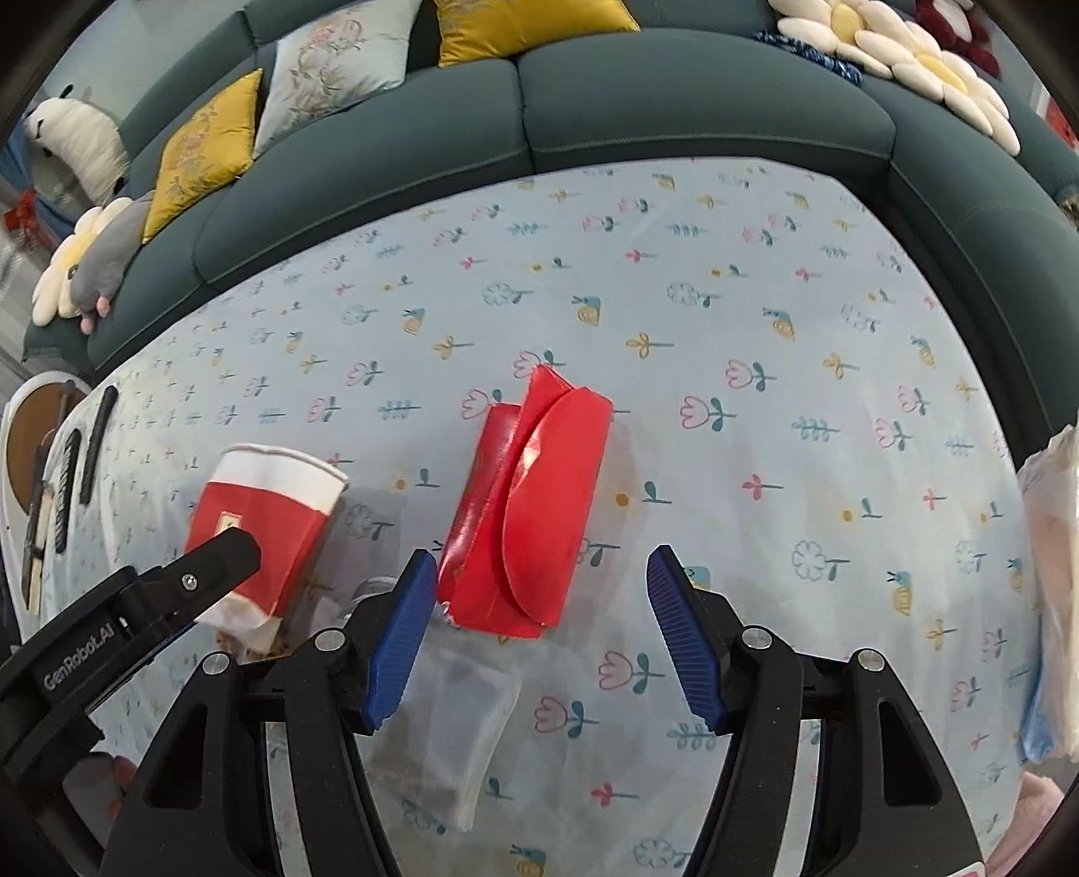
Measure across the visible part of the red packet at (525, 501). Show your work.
Physical size ≈ 8.8 cm
Edge pixels: (488, 631), (561, 377)
Size in pixels = √((561 − 488)² + (631 − 377)²) = 264 px
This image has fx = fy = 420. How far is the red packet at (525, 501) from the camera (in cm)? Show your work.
Depth = focal length × physical size / size in pixels = 420 × 8.8 / 264 = 14.0 cm
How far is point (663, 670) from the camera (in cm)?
13.5
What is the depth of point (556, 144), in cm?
50.3
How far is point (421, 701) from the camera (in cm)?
14.5
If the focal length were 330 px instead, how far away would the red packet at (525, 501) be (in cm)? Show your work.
Depth = focal length × physical size / size in pixels = 330 × 8.8 / 264 = 11.0 cm
